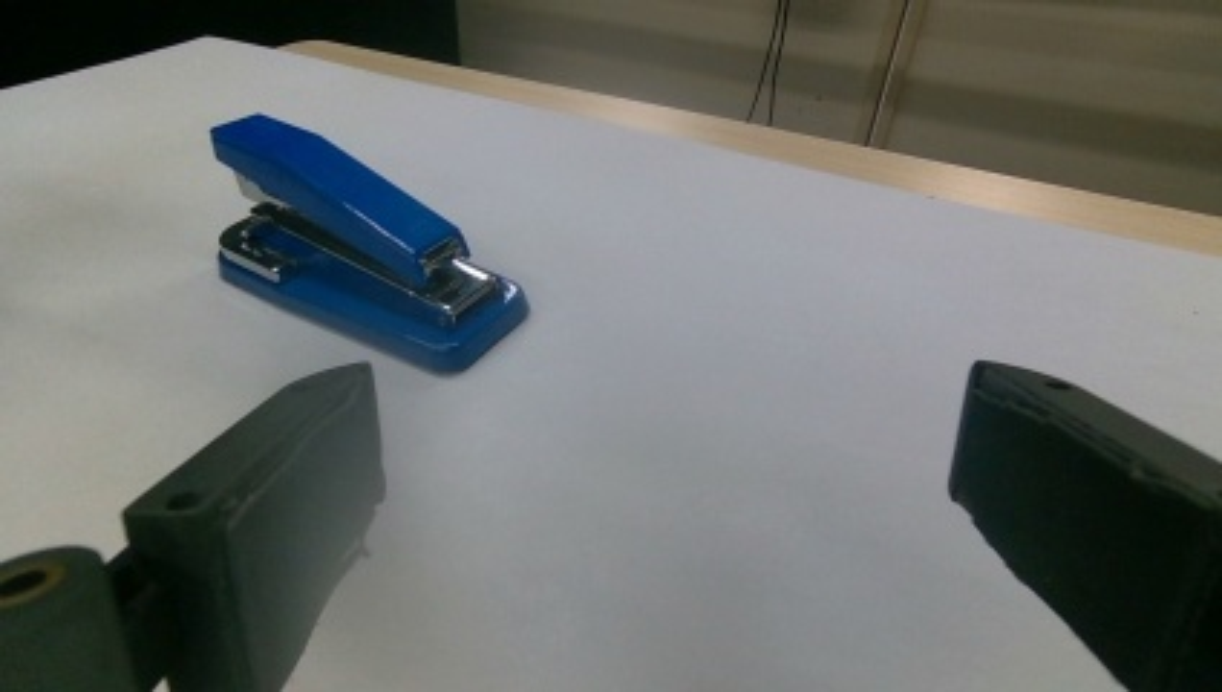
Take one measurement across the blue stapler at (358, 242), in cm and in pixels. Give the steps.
True span ≈ 5.6 cm
Edge pixels: (322, 322), (387, 183)
Span in the image = √((387 − 322)² + (322 − 183)²) = 153 px
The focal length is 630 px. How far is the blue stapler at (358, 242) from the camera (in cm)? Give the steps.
Depth = focal length × true span ÷ span in the image = 630 × 5.6 ÷ 153 = 23.1 cm
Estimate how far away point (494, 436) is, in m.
0.195
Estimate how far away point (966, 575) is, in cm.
16.0
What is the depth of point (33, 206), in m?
0.307
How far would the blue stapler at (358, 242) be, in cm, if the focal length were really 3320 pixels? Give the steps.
Depth = focal length × true span ÷ span in the image = 3320 × 5.6 ÷ 153 = 121.5 cm
